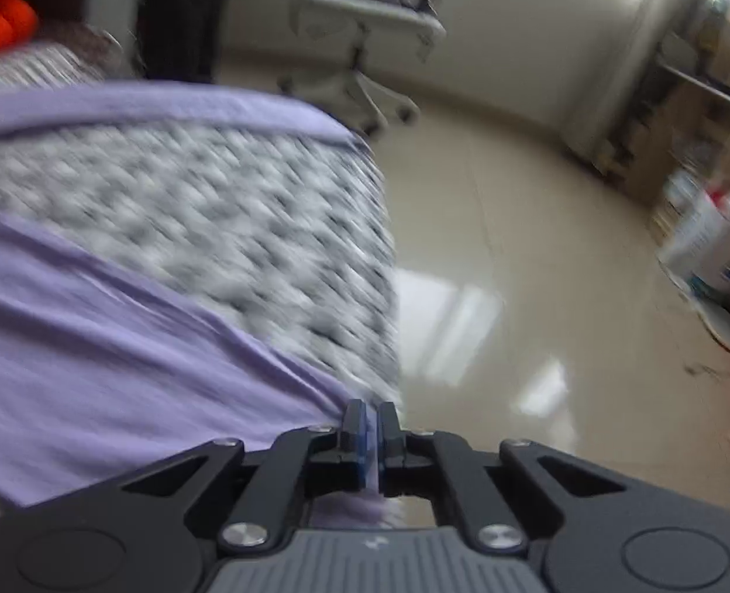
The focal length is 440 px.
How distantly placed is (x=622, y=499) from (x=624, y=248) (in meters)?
1.584

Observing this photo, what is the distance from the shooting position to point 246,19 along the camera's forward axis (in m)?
1.854

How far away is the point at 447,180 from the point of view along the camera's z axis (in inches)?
55.23

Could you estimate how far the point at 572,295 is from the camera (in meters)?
1.015

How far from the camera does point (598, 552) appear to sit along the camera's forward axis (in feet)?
0.159

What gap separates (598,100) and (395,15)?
48.01 inches

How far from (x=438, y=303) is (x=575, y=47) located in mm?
1724

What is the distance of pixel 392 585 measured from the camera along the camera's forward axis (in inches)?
1.90

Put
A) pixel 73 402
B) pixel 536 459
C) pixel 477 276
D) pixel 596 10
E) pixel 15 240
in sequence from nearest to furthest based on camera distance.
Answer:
pixel 536 459, pixel 73 402, pixel 15 240, pixel 477 276, pixel 596 10

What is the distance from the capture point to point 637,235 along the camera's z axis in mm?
1494

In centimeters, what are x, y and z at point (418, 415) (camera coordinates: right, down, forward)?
(8.1, 18.1, 64.3)

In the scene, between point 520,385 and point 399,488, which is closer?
point 399,488

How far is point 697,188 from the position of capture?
1502 millimetres

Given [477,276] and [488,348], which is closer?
[488,348]

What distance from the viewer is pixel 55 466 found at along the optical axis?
11.2cm

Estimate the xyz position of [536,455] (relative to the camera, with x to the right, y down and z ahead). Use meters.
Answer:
(0.036, 0.033, 0.082)

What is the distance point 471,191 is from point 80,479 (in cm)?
140.4

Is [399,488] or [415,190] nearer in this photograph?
[399,488]

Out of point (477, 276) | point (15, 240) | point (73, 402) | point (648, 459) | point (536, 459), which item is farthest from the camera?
point (477, 276)

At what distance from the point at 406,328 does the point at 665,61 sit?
187.3 cm

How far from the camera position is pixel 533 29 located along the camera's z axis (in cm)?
168.9

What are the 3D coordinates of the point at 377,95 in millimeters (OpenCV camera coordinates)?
(46, -778, 1560)

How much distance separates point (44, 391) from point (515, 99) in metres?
2.226
